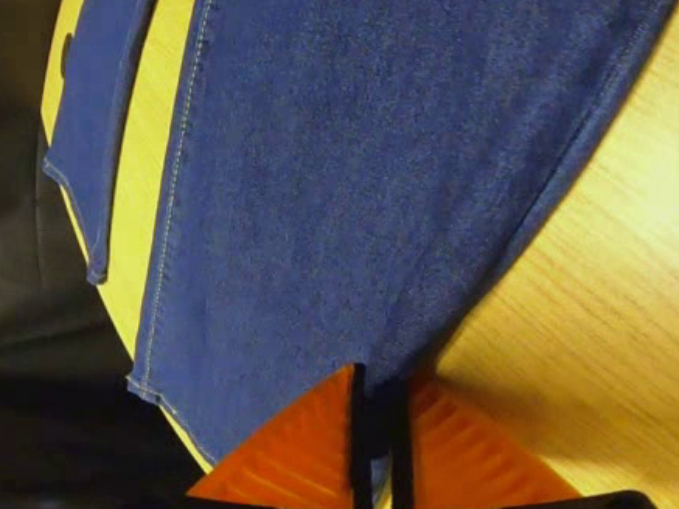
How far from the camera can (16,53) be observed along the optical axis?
1.571ft

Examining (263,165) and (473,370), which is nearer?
(473,370)

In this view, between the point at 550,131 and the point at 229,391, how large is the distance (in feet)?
0.609

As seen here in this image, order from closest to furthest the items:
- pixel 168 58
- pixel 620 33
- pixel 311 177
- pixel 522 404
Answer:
pixel 620 33 → pixel 522 404 → pixel 311 177 → pixel 168 58

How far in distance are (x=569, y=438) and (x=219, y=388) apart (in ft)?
0.540

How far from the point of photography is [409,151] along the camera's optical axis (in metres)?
0.122

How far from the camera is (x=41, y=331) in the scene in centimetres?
78.4

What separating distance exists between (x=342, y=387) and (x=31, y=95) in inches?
25.13

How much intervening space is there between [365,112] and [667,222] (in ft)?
0.276

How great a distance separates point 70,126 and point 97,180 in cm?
10.8

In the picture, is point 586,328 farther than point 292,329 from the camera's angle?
No

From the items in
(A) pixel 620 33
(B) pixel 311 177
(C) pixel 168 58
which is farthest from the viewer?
(C) pixel 168 58

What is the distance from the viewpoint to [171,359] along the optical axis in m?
0.262

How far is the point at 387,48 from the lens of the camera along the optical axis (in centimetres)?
12.0

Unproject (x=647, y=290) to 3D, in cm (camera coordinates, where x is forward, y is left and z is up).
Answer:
(8.5, -6.0, -1.1)

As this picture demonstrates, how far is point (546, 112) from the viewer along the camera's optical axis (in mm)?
92

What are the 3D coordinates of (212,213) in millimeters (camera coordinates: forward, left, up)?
(200, 53, 18)

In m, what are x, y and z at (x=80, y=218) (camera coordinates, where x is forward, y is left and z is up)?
(0.384, 0.222, 0.027)

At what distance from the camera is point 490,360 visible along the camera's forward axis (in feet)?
0.386

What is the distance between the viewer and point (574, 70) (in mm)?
85

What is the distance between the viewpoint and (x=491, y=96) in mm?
101

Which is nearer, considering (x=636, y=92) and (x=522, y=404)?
(x=636, y=92)

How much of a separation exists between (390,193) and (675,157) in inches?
2.84
